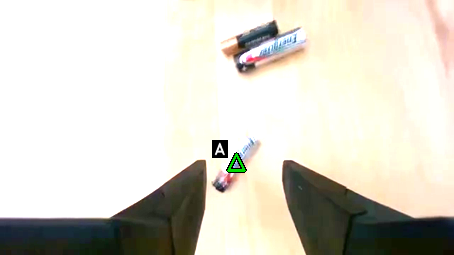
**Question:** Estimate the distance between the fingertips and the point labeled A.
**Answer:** 47 mm.

